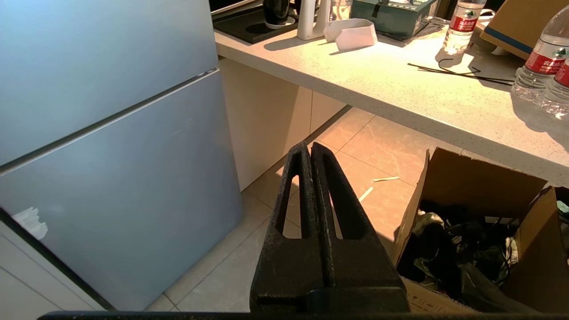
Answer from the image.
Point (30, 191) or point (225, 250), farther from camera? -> point (225, 250)
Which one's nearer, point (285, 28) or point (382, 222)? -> point (285, 28)
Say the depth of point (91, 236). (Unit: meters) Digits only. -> 0.758
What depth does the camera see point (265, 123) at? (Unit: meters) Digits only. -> 1.271
